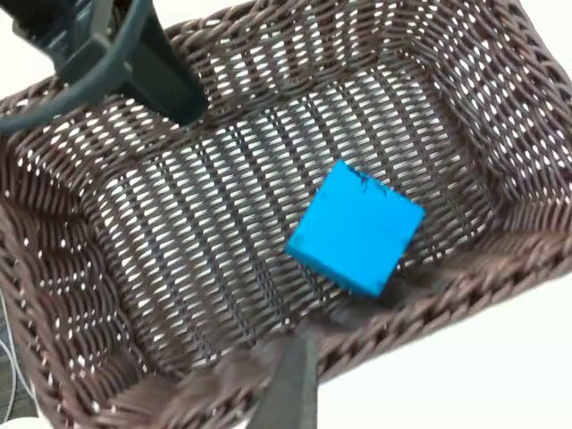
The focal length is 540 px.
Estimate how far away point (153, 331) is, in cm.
36.0
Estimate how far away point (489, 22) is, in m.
0.32
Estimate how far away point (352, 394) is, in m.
0.42
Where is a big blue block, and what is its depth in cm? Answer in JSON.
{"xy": [352, 236], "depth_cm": 27.3}
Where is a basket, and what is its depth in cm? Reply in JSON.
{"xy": [157, 297], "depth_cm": 36.7}
